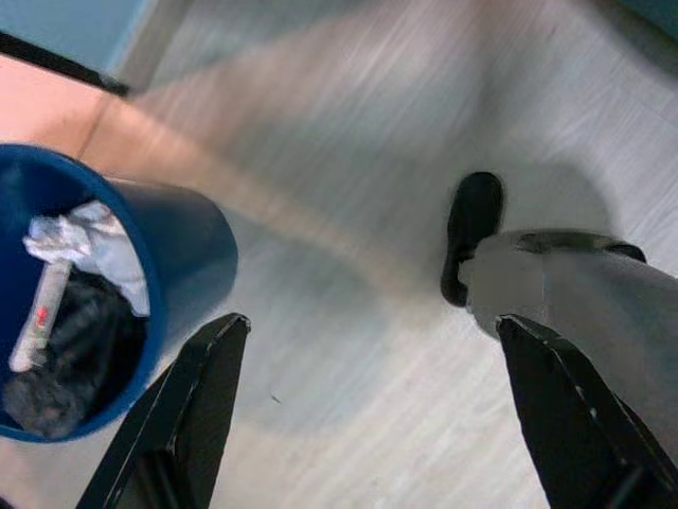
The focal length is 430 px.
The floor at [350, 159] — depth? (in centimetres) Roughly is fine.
61
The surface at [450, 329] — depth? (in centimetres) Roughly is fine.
62
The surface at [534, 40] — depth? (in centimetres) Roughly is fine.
56
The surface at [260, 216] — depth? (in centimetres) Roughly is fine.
64
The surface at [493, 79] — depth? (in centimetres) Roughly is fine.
57
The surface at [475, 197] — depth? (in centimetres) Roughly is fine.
56
